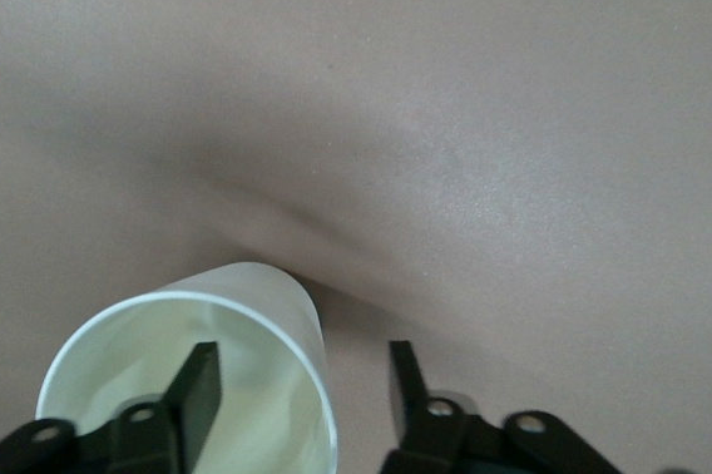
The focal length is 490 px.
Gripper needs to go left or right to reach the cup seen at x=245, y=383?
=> left
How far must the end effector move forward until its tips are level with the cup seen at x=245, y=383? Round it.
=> about 3 cm
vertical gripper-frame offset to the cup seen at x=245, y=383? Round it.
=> 2 cm down
